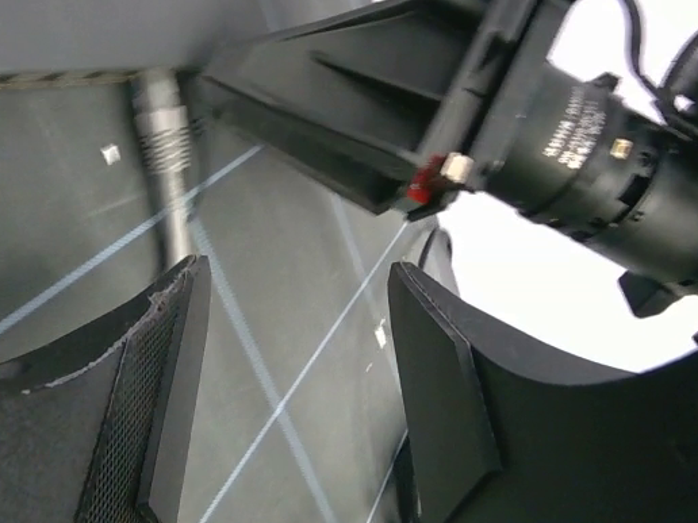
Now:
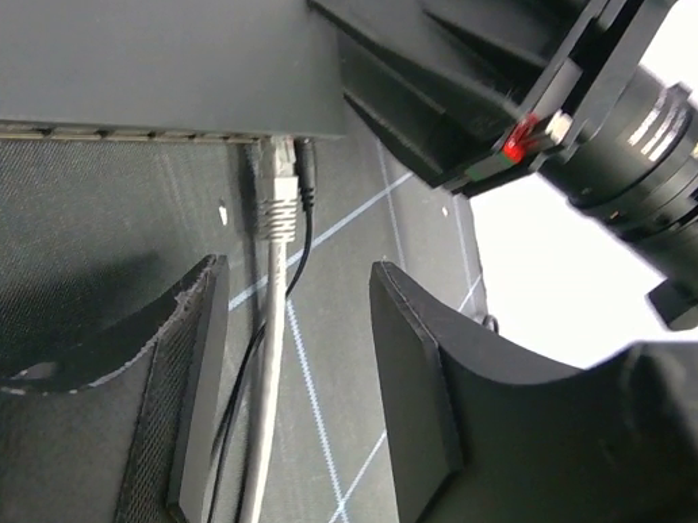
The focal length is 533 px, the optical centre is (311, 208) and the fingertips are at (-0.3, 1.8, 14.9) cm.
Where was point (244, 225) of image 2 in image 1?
[134, 162]
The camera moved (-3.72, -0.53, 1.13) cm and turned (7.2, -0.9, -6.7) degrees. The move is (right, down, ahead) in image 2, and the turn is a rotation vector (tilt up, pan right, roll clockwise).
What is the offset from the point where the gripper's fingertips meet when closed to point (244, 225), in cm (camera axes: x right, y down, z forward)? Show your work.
Same point in image 1: (134, 162)
Lens distortion: small
Without the rotation = (134, 162) rotated by (-7.2, 0.9, 6.7) degrees = (147, 209)
Parallax in x = 147 - 244 = -97 px
Pixels from centre = 147 - 311 = -164 px
Depth = (focal length * move right - pixels from centre * move ahead) / parallax = (533 * (-3.72) - (-164) * 1.13) / (-97) = (-1982.76 - (-185.32)) / (-97) = -1797.44 / (-97) = 18.5 cm
Right of the camera = (x - centre x) * depth / focal length = (244 - 311) * 18.5 / 533 = -2.3 cm
Down from the camera = (y - centre y) * depth / focal length = (225 - 208) * 18.5 / 533 = 0.6 cm
From the fingertips = (right, down, depth) - fingertips = (-2.3, 0.6, 18.5) - (-0.3, 1.8, 14.9) = (-2.0, -1.2, 3.6) cm
Is that point where the fingertips would close? no
